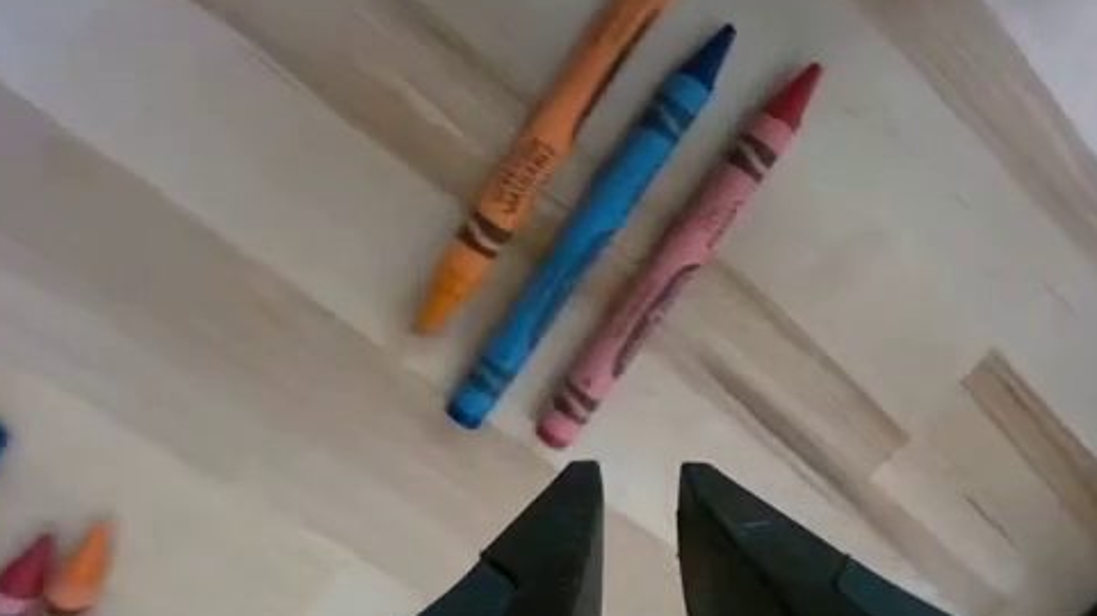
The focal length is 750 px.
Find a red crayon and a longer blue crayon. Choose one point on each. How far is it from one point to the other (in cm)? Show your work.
Red crayon: pixel (685, 254), depth ~ 15.1 cm
Longer blue crayon: pixel (619, 188), depth ~ 14.4 cm
Difference across the image ~ 1.8 cm
Depth difference = 15.1 - 14.4 = 0.7 cm
Distance = sqrt(difference across the image**2 + depth difference**2) = sqrt(1.8**2 + 0.7**2) = 1.9 cm
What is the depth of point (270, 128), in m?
0.134
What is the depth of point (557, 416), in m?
0.161
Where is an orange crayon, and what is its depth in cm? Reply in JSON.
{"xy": [598, 71], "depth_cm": 13.5}
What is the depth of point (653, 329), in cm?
16.0
